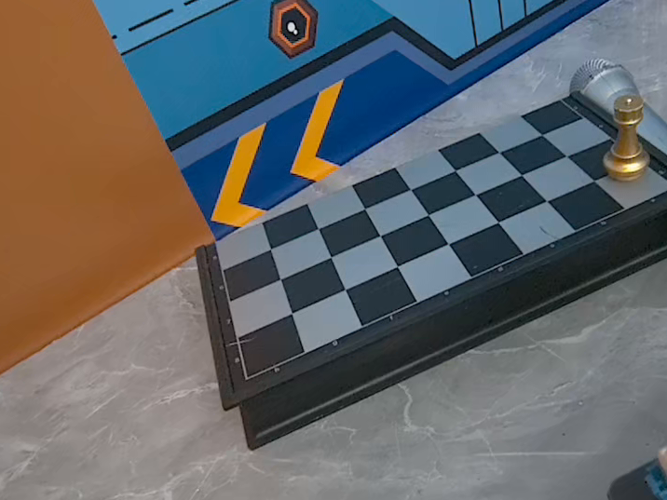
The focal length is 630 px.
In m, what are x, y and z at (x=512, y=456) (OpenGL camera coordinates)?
(0.095, -0.103, -0.313)

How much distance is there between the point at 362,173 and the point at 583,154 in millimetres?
203

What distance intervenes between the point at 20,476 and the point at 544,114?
43.1 cm

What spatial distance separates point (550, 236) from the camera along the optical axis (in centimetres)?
37.7

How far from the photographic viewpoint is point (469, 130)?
57.5cm

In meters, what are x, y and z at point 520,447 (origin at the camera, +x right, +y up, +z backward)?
(0.100, -0.099, -0.315)

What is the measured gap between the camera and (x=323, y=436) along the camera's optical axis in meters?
0.364

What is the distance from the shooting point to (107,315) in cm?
52.2

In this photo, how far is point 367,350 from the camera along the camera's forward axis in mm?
360

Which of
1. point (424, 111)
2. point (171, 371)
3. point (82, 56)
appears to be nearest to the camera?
point (171, 371)

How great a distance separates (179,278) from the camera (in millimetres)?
531

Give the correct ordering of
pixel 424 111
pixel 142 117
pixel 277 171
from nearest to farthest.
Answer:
pixel 142 117 → pixel 277 171 → pixel 424 111

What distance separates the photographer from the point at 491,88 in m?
0.623

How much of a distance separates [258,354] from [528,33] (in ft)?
1.617

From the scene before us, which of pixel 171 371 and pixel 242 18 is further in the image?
pixel 242 18

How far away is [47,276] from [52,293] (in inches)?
0.57

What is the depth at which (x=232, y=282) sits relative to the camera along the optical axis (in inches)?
17.30

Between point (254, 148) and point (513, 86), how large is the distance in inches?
10.01

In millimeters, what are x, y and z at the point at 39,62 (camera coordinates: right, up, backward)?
(-191, 113, -477)

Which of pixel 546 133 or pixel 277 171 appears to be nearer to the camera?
pixel 546 133

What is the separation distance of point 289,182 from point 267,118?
58mm

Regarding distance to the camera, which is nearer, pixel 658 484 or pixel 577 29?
pixel 658 484

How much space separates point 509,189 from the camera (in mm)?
423
